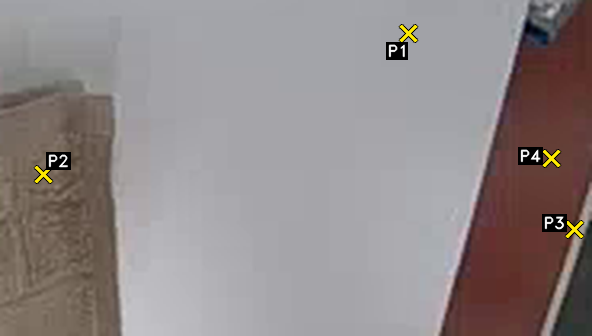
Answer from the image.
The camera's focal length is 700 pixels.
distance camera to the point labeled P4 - 2.5 meters.
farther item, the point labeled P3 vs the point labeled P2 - The point labeled P3.
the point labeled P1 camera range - 0.3 meters.
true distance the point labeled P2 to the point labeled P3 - 2.8 meters.
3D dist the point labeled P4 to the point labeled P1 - 2.3 meters.
